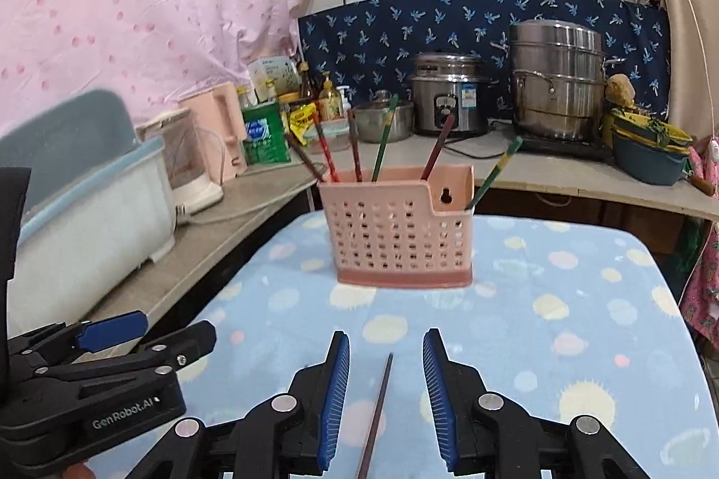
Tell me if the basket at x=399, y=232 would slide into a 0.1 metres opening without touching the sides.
no
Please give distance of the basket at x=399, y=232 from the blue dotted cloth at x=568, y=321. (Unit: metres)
Just about 0.235 metres.
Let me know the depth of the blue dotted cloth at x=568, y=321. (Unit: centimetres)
It's 34.1 centimetres away.
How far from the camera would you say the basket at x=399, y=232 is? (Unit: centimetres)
39.2 centimetres or so.
